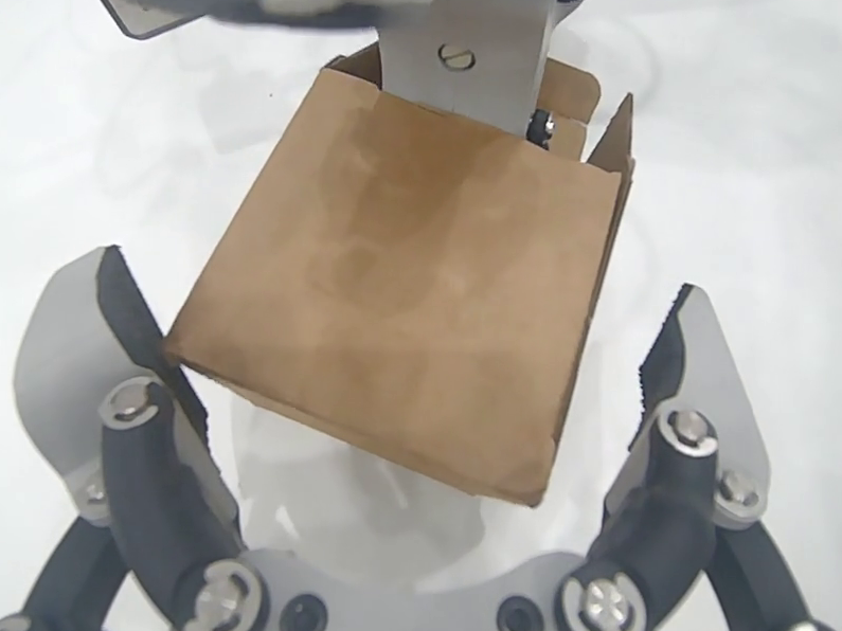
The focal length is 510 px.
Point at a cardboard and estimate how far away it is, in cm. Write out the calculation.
Pixel: (398, 288)
Endpoints: (261, 173), (592, 309)
Size in the image = √((592 − 261)² + (309 − 173)²) = 358 px
Physical size ≈ 7.8 cm
Distance = focal length × physical size / size in the image = 510 × 7.8 / 358 = 11.1 cm
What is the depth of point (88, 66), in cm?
22.6
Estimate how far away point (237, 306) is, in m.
0.102
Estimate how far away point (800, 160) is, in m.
0.229
